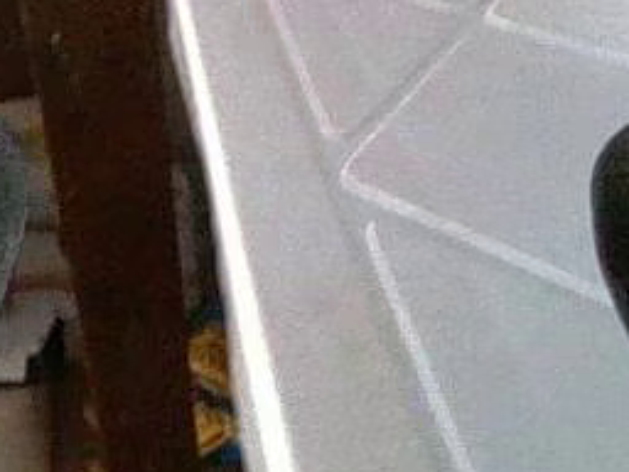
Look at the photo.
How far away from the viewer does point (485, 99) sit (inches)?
11.0

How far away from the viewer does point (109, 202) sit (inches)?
19.9

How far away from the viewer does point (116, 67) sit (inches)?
17.9

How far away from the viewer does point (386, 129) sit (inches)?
10.5

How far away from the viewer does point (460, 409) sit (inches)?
7.4

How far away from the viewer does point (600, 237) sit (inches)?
4.1

